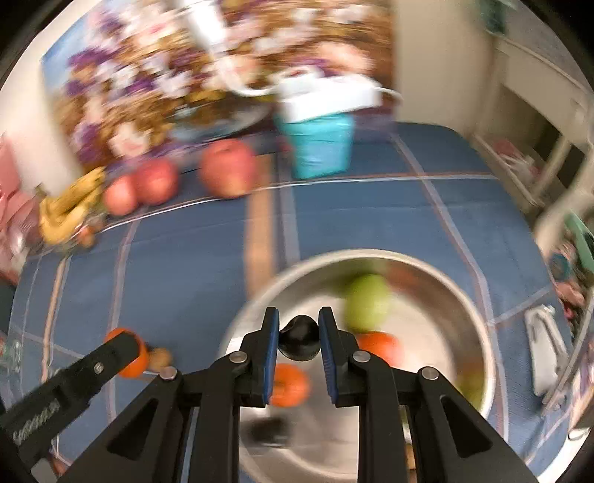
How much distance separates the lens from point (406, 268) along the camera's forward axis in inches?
7.41

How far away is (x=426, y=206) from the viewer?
0.253m

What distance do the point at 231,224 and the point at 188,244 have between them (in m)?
0.060

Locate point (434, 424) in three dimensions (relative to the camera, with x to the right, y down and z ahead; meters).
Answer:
(0.039, 0.048, 0.042)

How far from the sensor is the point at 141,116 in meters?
0.246

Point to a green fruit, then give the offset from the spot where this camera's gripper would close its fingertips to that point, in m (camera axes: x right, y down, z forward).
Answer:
(366,302), offset (0.055, 0.001, 0.044)

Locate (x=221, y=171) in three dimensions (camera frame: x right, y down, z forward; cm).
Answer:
(-8.9, -9.9, 24.7)

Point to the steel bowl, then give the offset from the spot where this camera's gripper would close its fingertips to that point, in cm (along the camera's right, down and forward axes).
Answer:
(479,323), offset (16.3, 2.5, 1.8)

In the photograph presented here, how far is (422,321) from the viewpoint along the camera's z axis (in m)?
0.186

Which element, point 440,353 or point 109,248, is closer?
point 440,353

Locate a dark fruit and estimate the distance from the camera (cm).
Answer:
(268,428), 14.1 cm

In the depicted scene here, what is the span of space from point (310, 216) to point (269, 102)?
184 mm

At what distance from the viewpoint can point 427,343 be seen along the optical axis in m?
0.175

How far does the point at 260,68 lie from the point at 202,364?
36.1 centimetres

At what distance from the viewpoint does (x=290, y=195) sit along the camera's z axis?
0.277 m

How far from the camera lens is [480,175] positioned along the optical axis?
0.282m

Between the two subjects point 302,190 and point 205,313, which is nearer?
point 205,313

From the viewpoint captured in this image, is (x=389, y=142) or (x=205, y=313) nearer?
(x=205, y=313)

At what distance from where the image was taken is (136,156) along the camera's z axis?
0.296 metres

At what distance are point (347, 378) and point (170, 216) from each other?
0.307 meters
